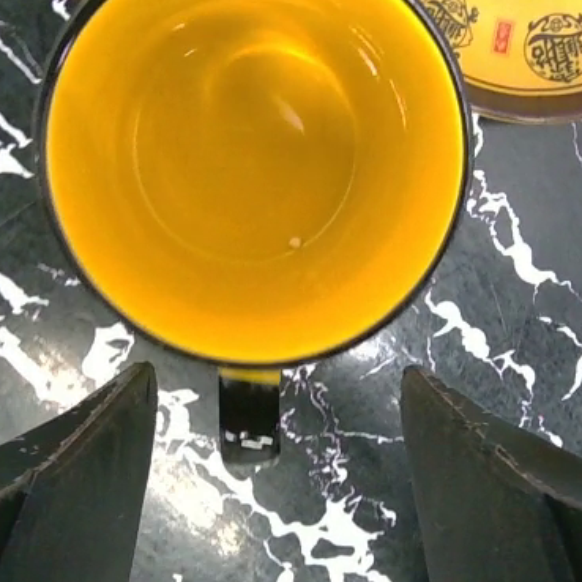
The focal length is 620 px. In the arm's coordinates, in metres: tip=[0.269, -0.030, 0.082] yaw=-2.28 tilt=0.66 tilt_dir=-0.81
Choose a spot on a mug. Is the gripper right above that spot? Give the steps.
Mug: pixel (253, 120)
Where the gripper would land: (278, 380)
Error right in the picture ≈ -0.004 m
Error up in the picture ≈ 0.064 m
Picture right, in the arm's axes = (cos(yaw), sin(yaw)) = (cos(-2.28), sin(-2.28)) = (-0.651, -0.759)
Picture up, in the arm's axes = (-sin(yaw), cos(yaw)) = (0.759, -0.651)
Move = error right * picture right + error up * picture up = -0.004 * (-0.651, -0.759) + 0.064 * (0.759, -0.651) = (0.051, -0.039) m
Target = tip + move = (0.269, -0.030) + (0.051, -0.039) = (0.320, -0.069) m
Distance to move = sqrt(0.051^2 + (-0.039)^2) = 0.064 m
Lined up (within 0.02 m)? 0.064 >= 0.02, so no
